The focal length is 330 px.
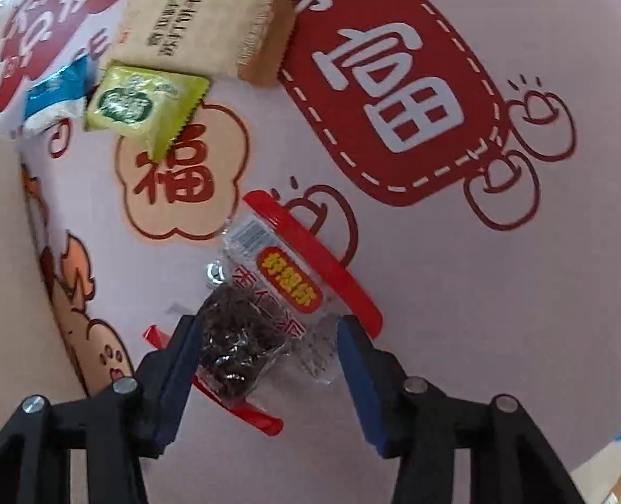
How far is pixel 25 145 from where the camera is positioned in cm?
17.9

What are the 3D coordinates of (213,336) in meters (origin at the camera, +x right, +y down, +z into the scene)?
(-0.039, 0.035, 0.125)

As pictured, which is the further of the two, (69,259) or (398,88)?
(69,259)

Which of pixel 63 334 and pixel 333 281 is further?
pixel 63 334

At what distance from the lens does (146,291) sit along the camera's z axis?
0.15 metres

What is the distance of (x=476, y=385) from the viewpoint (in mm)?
126

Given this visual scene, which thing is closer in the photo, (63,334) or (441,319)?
(441,319)

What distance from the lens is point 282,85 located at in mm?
142

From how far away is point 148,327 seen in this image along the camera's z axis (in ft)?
0.51

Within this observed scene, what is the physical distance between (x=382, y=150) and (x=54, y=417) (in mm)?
151

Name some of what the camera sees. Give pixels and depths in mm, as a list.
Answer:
- red-wrapped sweet pack [288,279]: 130 mm
- beige packet [208,25]: 134 mm
- blue-and-white packet [55,94]: 151 mm
- green packet [140,105]: 137 mm

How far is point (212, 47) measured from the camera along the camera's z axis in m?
0.14

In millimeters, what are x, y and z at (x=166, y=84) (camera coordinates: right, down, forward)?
(-70, -84, 136)

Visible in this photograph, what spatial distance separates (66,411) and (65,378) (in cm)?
13.4

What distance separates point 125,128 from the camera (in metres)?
0.14

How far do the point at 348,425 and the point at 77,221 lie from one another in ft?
0.63

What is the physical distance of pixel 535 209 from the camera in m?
0.12

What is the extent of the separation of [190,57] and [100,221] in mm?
107
